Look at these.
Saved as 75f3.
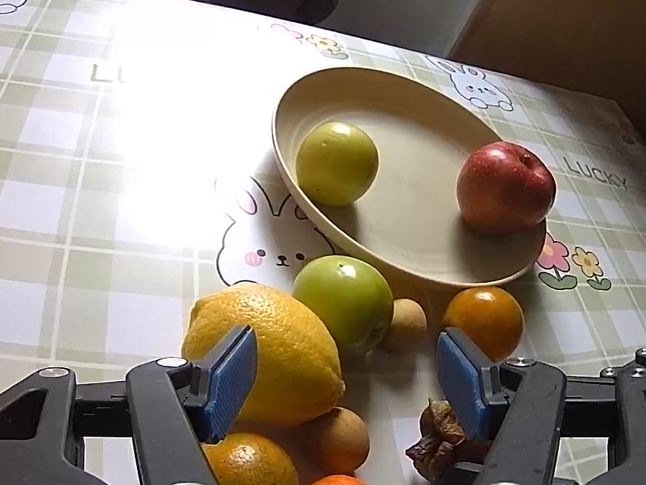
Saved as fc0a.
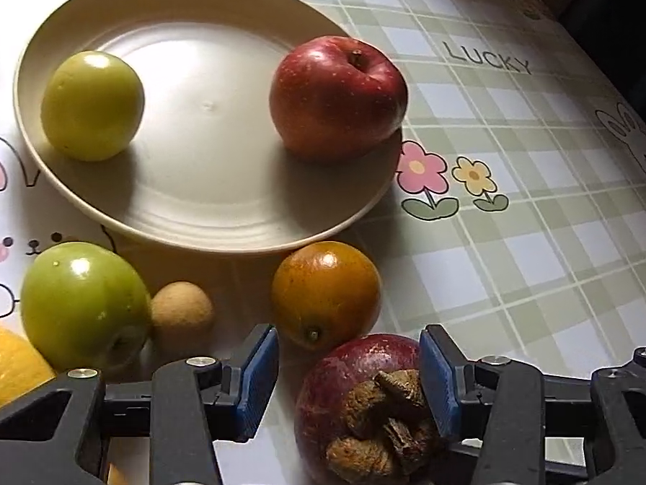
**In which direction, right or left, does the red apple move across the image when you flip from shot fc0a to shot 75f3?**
right

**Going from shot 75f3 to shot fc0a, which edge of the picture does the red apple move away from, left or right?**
right

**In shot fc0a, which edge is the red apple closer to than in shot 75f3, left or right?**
left

